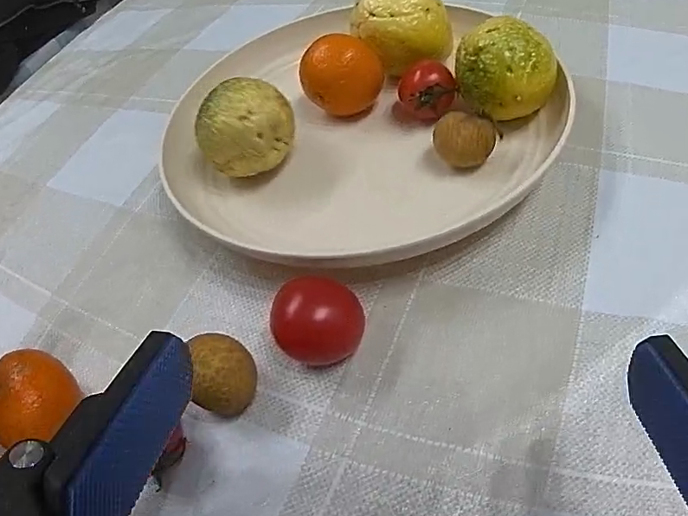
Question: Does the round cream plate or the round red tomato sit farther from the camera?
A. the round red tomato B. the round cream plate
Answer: B. the round cream plate

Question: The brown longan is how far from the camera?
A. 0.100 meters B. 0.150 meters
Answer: B. 0.150 meters

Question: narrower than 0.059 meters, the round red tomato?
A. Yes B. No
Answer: A. Yes

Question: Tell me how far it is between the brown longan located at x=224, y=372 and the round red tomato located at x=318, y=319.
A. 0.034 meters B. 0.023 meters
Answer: A. 0.034 meters

